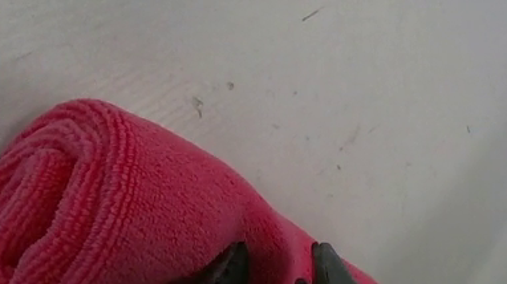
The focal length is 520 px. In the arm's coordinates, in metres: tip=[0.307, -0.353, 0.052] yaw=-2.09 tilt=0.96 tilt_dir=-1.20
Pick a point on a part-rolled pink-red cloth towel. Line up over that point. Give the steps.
Part-rolled pink-red cloth towel: at (100, 209)
Going straight down, the gripper lands at: (272, 246)
Error right in the image ≈ -0.050 m
Error up in the image ≈ 0.020 m
Image right, in the arm's axes = (cos(yaw), sin(yaw)) = (cos(-2.09), sin(-2.09)) = (-0.496, -0.868)
Image up, in the arm's axes = (-sin(yaw), cos(yaw)) = (0.868, -0.496)
Move = error right × image right + error up × image up = -0.050 × (-0.496, -0.868) + 0.020 × (0.868, -0.496) = (0.042, 0.033) m
Goal = tip + move = (0.307, -0.353) + (0.042, 0.033) = (0.349, -0.320) m
Distance to move = √(0.042² + 0.033²) = 0.053 m
Lined up already (within 0.02 m)? 0.053 ≥ 0.02, so no
